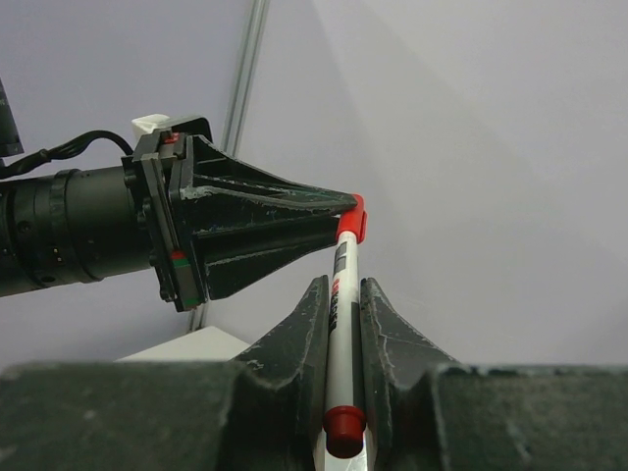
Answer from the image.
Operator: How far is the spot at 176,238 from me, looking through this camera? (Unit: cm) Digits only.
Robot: 20.2
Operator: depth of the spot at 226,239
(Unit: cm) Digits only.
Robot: 20.6
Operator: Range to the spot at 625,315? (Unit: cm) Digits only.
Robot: 64.3
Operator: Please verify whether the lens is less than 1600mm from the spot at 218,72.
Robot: yes
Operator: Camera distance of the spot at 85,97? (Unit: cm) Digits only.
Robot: 67.6
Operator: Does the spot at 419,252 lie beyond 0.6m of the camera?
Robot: yes
